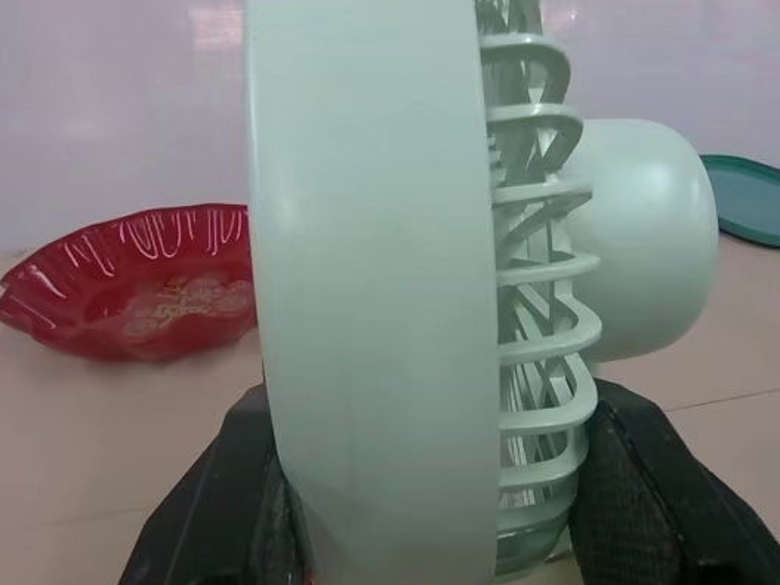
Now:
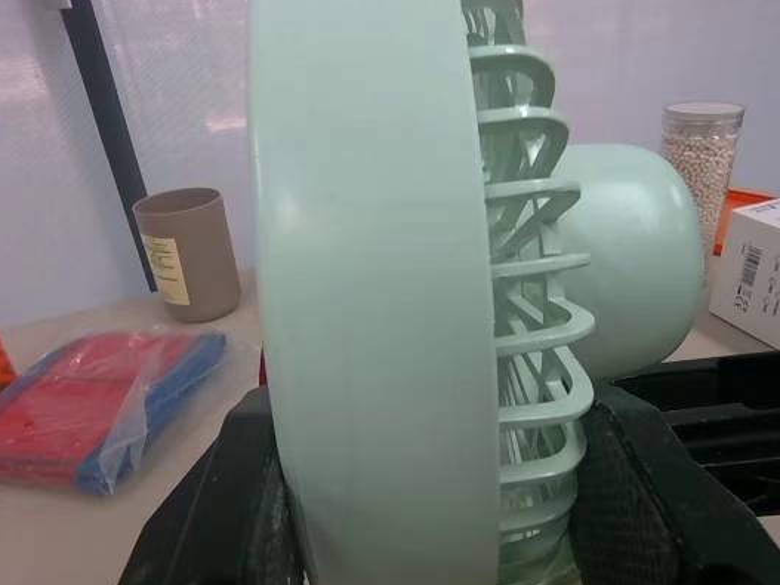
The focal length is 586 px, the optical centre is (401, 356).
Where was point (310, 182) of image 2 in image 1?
moved
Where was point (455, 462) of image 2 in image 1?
moved
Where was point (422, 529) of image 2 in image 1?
moved
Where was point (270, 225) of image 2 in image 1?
moved
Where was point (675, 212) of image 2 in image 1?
moved
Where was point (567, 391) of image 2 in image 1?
on the gripper
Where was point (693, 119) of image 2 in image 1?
out of view
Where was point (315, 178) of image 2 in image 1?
moved
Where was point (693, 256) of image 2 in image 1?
moved
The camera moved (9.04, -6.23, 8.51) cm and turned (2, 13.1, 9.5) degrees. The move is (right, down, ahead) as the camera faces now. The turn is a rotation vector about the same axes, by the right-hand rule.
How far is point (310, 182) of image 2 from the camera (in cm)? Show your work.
In image 1: it moved, so can't triangulate
Depth by eye ≈ 6.4 cm
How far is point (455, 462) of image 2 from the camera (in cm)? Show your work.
In image 1: it moved, so can't triangulate
Depth by eye ≈ 6.5 cm
